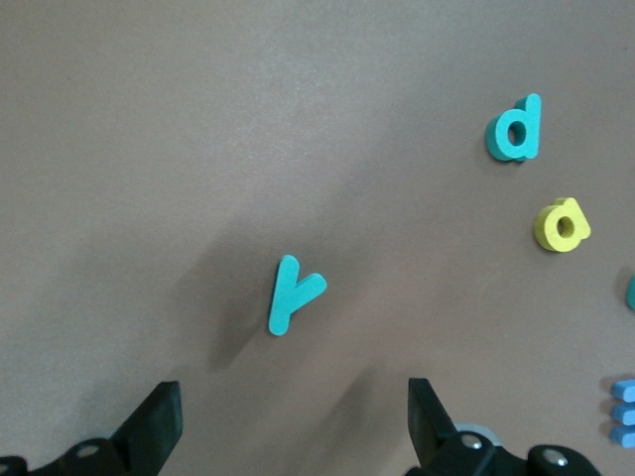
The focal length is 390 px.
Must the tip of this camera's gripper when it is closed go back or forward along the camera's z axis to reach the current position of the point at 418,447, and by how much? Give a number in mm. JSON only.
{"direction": "back", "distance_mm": 32}

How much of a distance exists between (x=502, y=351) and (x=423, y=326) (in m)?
0.048

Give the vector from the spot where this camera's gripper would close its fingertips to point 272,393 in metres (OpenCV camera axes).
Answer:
(-0.012, 0.008, 0.014)

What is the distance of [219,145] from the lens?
0.544 feet

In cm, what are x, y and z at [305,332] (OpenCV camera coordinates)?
(-0.7, 4.2, 17.9)

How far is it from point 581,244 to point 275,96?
0.583ft

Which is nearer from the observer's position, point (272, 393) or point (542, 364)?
point (272, 393)

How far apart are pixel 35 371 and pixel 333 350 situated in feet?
0.416

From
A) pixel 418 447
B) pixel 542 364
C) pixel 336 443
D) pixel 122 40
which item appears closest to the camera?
pixel 418 447

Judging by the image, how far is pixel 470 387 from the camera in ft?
0.651

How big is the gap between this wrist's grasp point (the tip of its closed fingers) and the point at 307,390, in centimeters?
1.9

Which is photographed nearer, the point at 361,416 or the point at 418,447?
the point at 418,447

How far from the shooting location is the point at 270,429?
17.9 cm

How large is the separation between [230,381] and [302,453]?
1.99 inches

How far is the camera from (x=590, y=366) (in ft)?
0.698

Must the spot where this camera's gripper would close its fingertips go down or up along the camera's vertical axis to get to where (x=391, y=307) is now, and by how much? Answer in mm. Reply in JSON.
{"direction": "up", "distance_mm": 30}

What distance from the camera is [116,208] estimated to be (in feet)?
0.522

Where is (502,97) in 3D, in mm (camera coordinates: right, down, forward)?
(91, -72, 190)

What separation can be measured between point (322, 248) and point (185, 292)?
64 mm

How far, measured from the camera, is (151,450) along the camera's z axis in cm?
12.4

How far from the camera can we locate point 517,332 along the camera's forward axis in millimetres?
202

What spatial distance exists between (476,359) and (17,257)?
0.705 ft

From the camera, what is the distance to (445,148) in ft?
0.612

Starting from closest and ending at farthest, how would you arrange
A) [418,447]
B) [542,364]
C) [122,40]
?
[418,447] < [122,40] < [542,364]

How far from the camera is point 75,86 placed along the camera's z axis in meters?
0.153

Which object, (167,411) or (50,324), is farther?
(50,324)

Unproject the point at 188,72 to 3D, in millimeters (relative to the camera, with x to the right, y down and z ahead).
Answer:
(-56, -72, 161)
